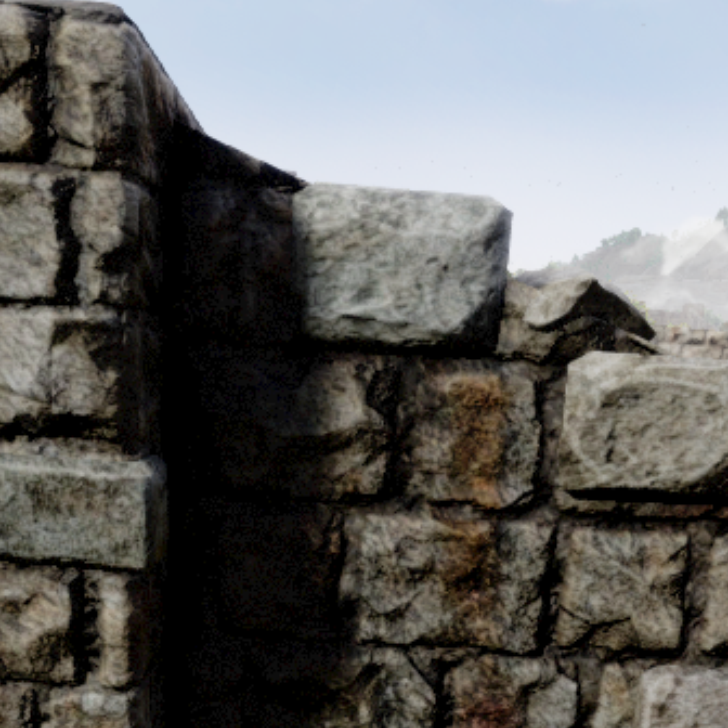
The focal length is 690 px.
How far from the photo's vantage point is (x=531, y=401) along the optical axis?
217 cm

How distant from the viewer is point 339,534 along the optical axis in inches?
85.2

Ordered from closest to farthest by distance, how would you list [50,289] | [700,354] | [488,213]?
[50,289], [488,213], [700,354]

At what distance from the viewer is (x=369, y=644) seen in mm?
2174

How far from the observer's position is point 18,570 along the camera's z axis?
5.75 feet

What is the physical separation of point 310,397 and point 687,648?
4.96ft

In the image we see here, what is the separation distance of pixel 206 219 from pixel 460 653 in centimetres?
158

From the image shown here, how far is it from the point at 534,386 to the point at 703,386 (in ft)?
1.68

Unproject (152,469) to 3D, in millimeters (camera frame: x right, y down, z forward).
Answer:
(-550, 282, 1795)

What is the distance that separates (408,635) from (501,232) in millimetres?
1298

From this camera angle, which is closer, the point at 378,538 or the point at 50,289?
the point at 50,289

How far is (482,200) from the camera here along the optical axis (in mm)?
2122

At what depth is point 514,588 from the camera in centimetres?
218

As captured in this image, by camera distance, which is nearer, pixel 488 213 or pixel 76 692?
pixel 76 692

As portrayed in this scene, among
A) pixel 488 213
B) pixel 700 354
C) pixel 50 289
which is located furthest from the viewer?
pixel 700 354

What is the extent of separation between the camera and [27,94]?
5.68 feet

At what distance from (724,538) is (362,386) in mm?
1282

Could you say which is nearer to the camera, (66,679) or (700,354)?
(66,679)

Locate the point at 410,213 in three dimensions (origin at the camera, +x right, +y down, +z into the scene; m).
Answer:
(0.14, -0.42, 2.10)

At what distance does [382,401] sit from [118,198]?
918mm

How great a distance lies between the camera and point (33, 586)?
1.75 metres

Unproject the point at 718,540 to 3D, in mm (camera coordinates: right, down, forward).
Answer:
(1160, 582, 2187)

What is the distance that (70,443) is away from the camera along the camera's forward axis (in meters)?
1.75
